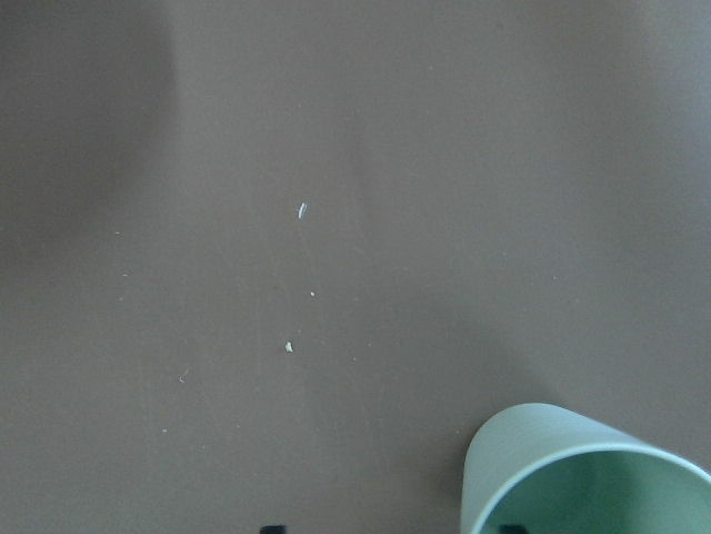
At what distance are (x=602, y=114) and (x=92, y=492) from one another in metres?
0.276

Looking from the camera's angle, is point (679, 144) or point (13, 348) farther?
point (13, 348)

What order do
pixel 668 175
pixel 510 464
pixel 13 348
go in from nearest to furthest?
pixel 510 464
pixel 668 175
pixel 13 348

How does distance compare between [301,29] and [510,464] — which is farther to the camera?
[301,29]

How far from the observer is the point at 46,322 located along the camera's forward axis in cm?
23.6

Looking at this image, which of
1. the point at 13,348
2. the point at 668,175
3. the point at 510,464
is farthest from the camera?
the point at 13,348

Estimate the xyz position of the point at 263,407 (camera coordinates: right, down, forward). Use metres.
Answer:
(-0.040, 0.060, 0.225)

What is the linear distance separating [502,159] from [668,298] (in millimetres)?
88

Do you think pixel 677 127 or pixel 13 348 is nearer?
pixel 677 127

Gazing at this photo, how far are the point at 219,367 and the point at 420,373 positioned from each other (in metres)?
0.088

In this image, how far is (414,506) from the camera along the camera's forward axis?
217mm

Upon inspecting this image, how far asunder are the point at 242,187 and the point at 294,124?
0.036 meters

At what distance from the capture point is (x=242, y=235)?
22.9cm

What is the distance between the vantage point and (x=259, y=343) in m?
0.226

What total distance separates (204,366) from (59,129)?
0.130 meters

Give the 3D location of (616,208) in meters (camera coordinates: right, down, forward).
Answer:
(0.107, -0.025, 0.213)

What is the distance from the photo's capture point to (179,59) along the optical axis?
0.235 metres

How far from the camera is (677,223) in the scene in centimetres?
21.1

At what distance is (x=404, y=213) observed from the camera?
222mm

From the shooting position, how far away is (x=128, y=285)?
0.765 feet

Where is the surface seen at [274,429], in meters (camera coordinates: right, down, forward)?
(-0.035, 0.069, 0.224)

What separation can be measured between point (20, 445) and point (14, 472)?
0.041 ft

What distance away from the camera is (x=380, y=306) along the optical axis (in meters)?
0.221
